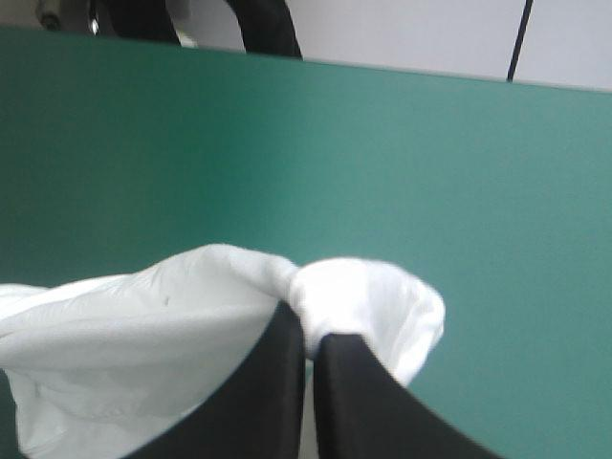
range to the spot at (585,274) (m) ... 0.461
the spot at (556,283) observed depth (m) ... 0.459
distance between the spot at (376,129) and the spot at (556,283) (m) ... 0.248
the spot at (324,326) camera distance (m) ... 0.101
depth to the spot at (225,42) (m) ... 1.672
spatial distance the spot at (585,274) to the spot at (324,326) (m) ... 0.450
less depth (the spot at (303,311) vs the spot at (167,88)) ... spot at (303,311)
